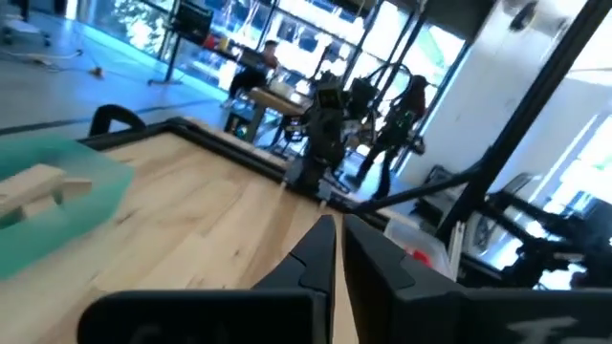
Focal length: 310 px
what is distance of the surface at (502, 273) to the camera
Answer in inches.
Answer: 31.8 in.
Is it the surface at (439, 279) or the surface at (551, 155) that's closer to the camera?
Answer: The surface at (439, 279).
Out of the surface at (488, 77) and the surface at (331, 155), which is closer in?
Answer: The surface at (331, 155).
What is the depth value of the surface at (145, 247) in inches?
Answer: 15.2 in.
Tell me the distance from the camera to the surface at (295, 193). Answer in inches.
Answer: 29.6 in.
